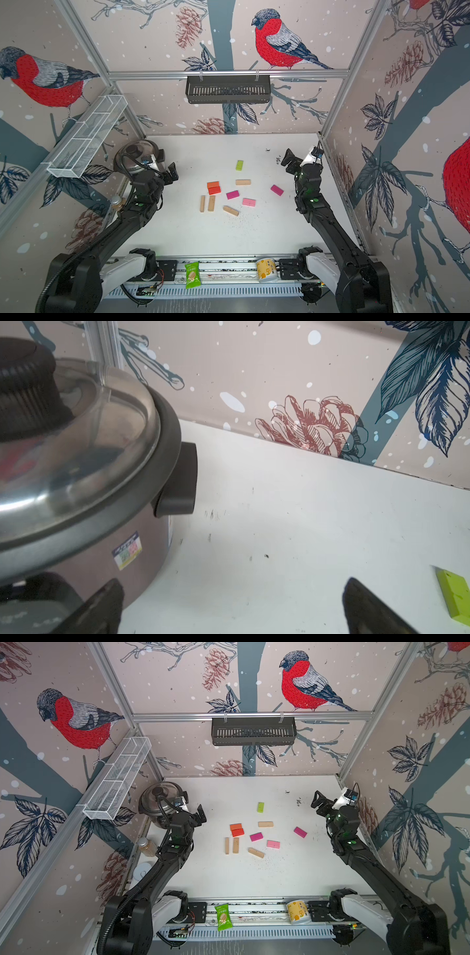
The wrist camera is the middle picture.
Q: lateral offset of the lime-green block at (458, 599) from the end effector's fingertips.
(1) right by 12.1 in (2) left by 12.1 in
(1) right by 12.1 in
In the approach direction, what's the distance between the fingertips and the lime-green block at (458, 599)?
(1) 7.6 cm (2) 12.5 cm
(2) 12.5 cm
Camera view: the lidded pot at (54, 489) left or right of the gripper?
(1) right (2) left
(2) left
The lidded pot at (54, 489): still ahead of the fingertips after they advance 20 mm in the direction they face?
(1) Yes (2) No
(1) Yes
